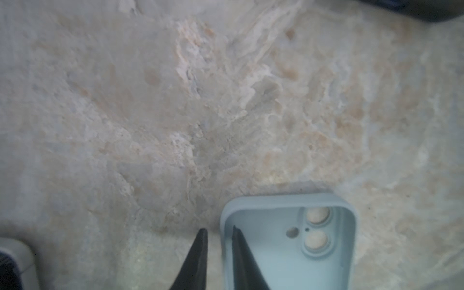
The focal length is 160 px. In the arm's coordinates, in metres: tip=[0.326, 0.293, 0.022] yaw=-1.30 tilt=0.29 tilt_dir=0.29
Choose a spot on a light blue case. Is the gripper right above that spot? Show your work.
Light blue case: pixel (289, 250)
Going straight down, the gripper lands at: (218, 233)
Gap right in the image ≈ 0.046 m
Gap up in the image ≈ -0.014 m
Image right, in the arm's axes = (cos(yaw), sin(yaw)) = (cos(-1.30), sin(-1.30)) = (0.267, -0.964)
Image up, in the arm's axes = (-sin(yaw), cos(yaw)) = (0.964, 0.267)
Move = gap right · image right + gap up · image up = 0.046 · (0.267, -0.964) + (-0.014) · (0.964, 0.267) = (-0.001, -0.048) m
Goal = tip + move = (0.326, 0.293) + (-0.001, -0.048) = (0.325, 0.245) m
Length of the move = √((-0.001)² + (-0.048)²) = 0.048 m
Lined up (within 0.02 m)? 0.048 ≥ 0.02, so no
